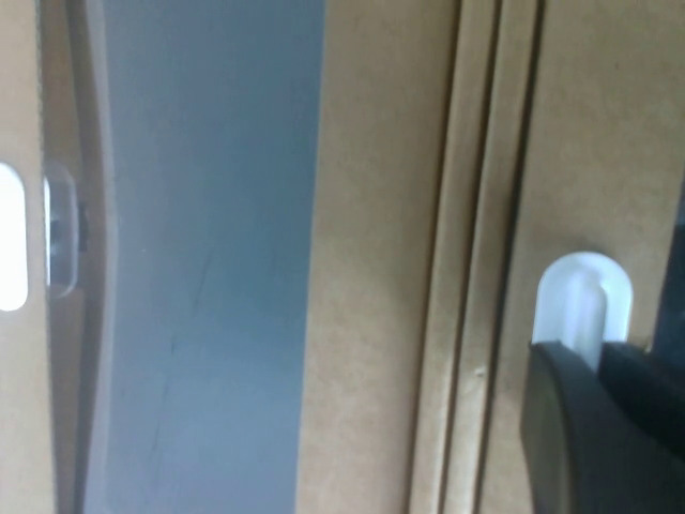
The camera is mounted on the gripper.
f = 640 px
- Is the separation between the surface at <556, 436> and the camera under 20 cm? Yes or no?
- Yes.
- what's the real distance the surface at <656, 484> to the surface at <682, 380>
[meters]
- Approx. 0.033 m.
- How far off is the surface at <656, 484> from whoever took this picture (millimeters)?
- Approx. 68 mm.
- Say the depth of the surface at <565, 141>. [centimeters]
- Approx. 11.6 cm.
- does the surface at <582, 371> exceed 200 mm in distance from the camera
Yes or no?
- No.
